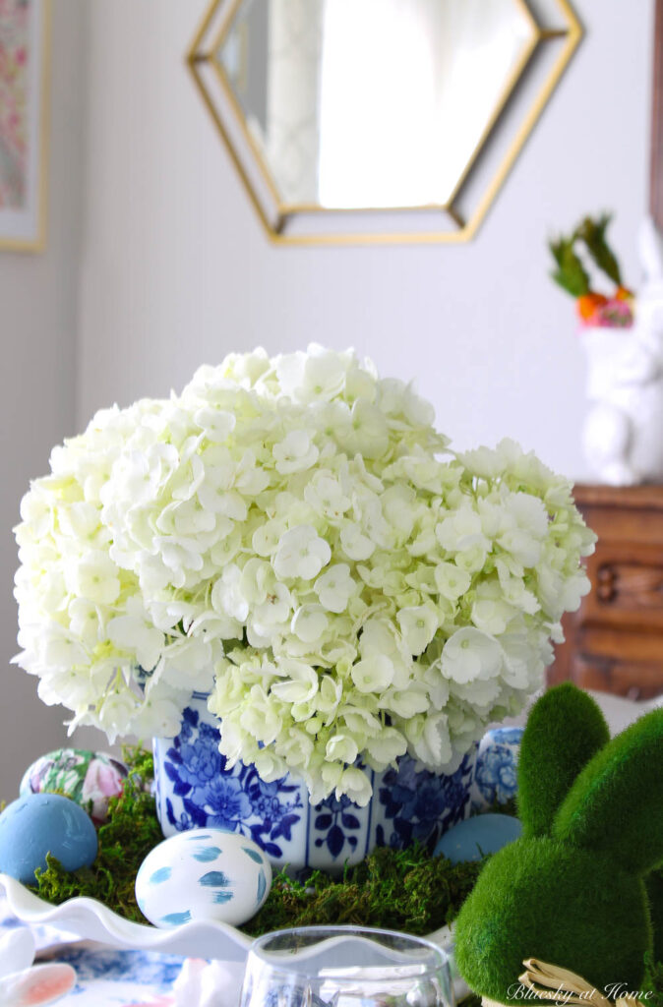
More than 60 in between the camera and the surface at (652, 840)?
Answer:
No.
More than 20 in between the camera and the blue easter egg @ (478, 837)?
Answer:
Yes.
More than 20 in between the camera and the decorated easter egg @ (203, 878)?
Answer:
Yes.
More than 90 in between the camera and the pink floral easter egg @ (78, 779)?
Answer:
No.
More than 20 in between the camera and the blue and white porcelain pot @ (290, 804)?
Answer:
Yes.
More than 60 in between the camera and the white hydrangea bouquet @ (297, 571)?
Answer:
No.
